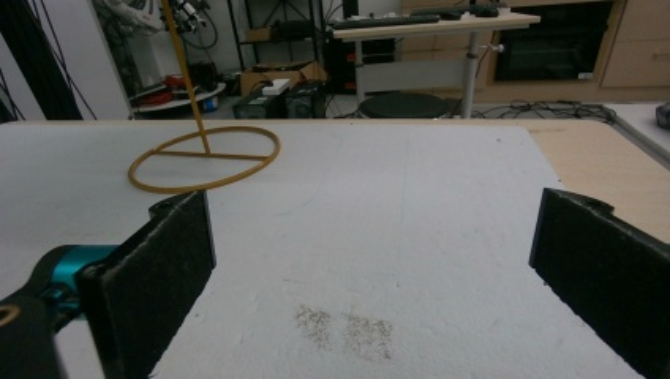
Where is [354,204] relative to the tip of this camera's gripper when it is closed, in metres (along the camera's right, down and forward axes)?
(0.007, 0.006, 0.159)

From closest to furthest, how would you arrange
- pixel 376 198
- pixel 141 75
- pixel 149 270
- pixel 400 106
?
pixel 149 270
pixel 376 198
pixel 400 106
pixel 141 75

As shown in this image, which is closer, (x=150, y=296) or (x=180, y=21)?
(x=150, y=296)

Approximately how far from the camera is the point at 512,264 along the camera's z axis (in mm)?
202

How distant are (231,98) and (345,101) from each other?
3.584 feet

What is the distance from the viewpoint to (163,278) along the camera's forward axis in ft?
0.226

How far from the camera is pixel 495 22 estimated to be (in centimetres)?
129.7

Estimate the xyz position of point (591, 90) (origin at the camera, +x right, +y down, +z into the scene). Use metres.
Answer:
(1.700, -0.650, 2.252)

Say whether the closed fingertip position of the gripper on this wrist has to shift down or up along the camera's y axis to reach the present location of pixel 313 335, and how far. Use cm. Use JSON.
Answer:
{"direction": "down", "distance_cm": 6.7}

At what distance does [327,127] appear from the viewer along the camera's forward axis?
1.402ft

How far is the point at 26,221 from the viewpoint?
11.29 inches

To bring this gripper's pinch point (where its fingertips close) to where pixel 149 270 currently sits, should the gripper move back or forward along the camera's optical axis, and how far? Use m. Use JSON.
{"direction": "back", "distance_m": 0.048}

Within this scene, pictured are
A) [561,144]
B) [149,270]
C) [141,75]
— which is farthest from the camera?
[141,75]

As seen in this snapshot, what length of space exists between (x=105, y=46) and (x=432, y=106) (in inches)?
73.61

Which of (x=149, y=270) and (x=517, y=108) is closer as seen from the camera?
(x=149, y=270)

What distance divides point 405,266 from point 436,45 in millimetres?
2475

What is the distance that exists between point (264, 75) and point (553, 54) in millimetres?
1992

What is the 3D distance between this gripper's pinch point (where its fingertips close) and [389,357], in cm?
8.6

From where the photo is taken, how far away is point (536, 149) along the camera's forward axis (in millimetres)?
331

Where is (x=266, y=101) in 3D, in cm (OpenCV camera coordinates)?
(-32.3, -41.2, 162.3)

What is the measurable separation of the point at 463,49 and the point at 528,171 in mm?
2337

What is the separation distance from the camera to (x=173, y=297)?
7.2cm

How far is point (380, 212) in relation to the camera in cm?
25.9

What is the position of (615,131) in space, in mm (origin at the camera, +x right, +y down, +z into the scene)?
(319, -65, 386)

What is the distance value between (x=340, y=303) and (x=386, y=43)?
2.617m

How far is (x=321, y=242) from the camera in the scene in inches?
9.20
